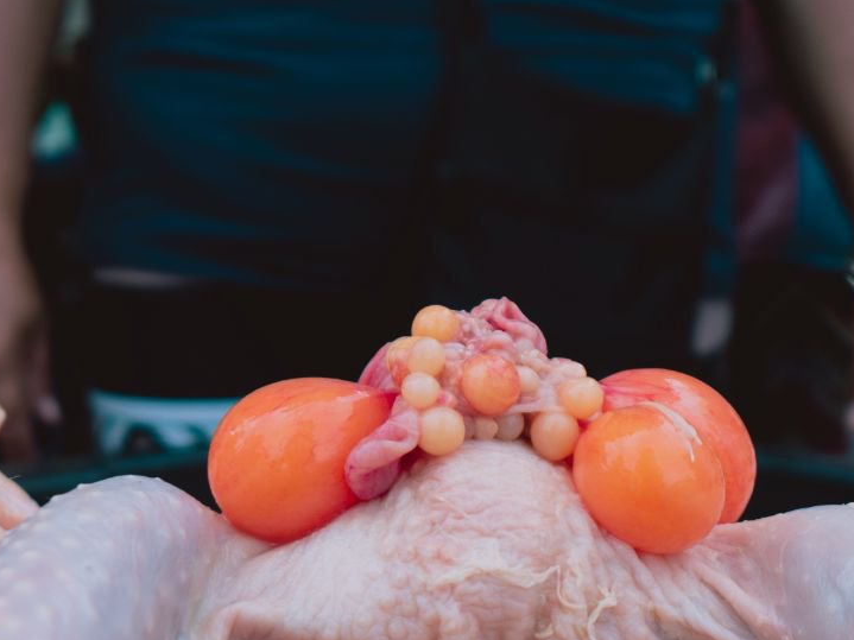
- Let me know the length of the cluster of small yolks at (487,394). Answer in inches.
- Roughly 5.7 inches.
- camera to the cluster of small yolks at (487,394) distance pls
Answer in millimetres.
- Roughly 472 millimetres.
